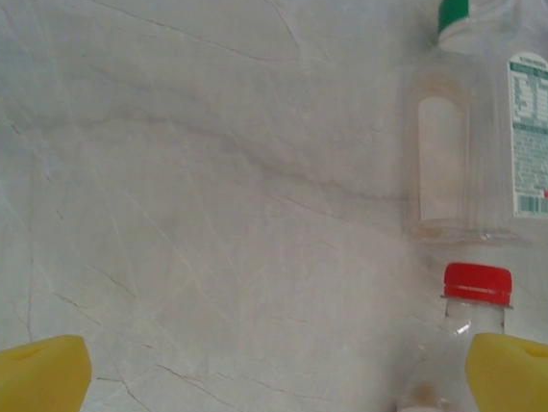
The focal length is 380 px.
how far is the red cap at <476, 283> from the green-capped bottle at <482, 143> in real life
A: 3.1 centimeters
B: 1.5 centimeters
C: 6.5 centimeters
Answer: C
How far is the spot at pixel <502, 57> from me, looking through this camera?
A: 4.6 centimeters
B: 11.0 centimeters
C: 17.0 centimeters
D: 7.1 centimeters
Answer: C
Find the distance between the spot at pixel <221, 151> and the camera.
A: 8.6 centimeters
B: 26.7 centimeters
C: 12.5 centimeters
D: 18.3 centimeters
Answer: D
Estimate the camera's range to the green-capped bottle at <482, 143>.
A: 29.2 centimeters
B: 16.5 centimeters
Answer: B
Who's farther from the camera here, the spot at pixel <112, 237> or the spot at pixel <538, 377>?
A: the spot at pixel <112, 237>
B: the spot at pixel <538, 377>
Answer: A
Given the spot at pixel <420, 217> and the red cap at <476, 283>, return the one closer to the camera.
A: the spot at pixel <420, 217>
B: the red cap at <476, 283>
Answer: B
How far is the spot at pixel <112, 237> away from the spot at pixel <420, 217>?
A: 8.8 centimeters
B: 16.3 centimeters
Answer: B
